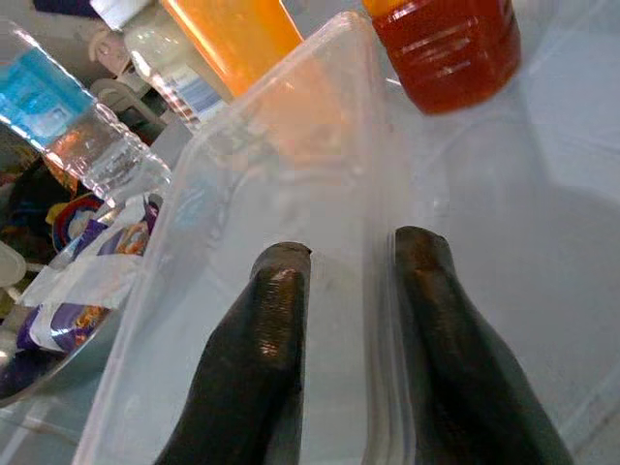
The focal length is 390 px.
Q1. Tell me how far into the scene the spot at pixel column 458, row 154 sits, measured from the camera.
A1. 0.192 meters from the camera.

Q2. Could you tell me how far apart the spot at pixel column 274, row 169 and the spot at pixel column 373, row 303 really are?
A2. ~0.118 meters

Q3. Which one is deeper in the image, the spot at pixel column 572, row 134 or the spot at pixel column 79, row 356?
A3. Looks like the spot at pixel column 79, row 356.

Q4. Say the depth of the spot at pixel column 497, row 164.
A4. Around 0.173 meters.

Q5. Please report the distance between the lens and the spot at pixel column 373, row 303.
A5. The camera is 0.097 meters from the spot at pixel column 373, row 303.

Q6. In the actual world, the spot at pixel column 592, row 239 is how far from the spot at pixel column 458, row 154?
A6. ~0.078 meters

